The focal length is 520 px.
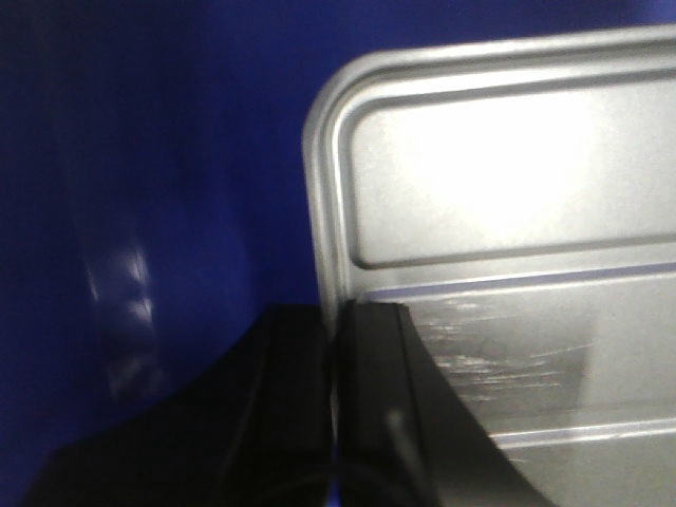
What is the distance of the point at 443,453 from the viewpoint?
6.7 centimetres

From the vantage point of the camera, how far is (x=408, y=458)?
0.07 meters

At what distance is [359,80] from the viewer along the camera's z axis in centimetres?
10.4

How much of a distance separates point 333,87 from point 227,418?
0.07 metres

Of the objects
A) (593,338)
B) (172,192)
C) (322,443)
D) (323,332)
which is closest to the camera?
(322,443)

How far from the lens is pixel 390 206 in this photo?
0.11m

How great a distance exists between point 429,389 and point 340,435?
1.6cm

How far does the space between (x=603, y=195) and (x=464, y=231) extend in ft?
0.10

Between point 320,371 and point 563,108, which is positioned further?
point 563,108

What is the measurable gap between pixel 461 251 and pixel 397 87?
0.04m

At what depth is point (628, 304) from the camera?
0.417 ft

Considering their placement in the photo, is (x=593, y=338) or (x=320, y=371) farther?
(x=593, y=338)

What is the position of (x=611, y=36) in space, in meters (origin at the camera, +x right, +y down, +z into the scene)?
(0.056, -0.038, 0.103)

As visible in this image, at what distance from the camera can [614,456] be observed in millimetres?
138

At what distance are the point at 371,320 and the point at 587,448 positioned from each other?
81 millimetres

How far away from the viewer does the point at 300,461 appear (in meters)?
0.07

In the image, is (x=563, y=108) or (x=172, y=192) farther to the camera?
(x=172, y=192)

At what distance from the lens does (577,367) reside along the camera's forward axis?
133 millimetres

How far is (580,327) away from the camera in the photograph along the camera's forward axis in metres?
0.13

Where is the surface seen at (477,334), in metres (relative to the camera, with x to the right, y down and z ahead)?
(0.038, 0.026, 0.132)

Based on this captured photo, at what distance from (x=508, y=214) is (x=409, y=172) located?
0.03 m

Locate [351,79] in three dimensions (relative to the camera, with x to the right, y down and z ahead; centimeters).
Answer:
(0.5, -3.0, 10.4)

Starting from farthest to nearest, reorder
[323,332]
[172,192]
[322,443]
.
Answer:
[172,192]
[323,332]
[322,443]
